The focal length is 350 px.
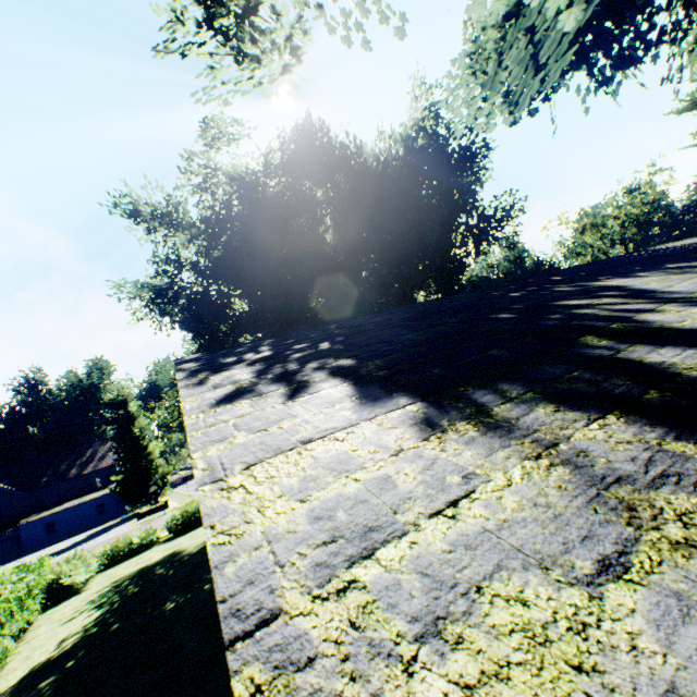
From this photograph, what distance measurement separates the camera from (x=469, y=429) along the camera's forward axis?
1358mm

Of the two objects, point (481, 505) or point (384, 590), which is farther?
point (481, 505)

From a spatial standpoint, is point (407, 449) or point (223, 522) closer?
point (223, 522)

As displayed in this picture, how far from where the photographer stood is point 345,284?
22734 millimetres

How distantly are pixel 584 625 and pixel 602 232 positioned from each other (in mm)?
72392

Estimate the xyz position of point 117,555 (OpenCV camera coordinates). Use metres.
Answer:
(-13.17, 11.80, 19.83)

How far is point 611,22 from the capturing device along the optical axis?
26.0 feet

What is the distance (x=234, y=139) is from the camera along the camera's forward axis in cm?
2070

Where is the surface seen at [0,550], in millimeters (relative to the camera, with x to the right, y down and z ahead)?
(-42309, 24564, 42375)

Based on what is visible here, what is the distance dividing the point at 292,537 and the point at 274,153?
23968 millimetres

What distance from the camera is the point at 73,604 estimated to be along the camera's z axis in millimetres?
14883

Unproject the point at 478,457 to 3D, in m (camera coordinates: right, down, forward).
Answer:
(0.43, 0.36, 1.15)

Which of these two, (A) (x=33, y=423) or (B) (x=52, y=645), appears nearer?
(B) (x=52, y=645)

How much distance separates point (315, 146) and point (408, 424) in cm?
2378

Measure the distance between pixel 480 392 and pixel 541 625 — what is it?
121 cm

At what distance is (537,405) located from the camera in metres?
1.46

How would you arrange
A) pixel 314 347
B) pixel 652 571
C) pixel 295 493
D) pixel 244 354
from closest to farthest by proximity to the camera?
pixel 652 571, pixel 295 493, pixel 314 347, pixel 244 354

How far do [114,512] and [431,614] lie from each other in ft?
189

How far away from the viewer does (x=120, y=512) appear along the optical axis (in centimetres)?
4544

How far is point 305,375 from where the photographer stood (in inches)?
113

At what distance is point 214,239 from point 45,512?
146 feet

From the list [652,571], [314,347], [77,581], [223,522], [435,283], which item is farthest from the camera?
[435,283]

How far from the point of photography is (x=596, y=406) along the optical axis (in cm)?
135
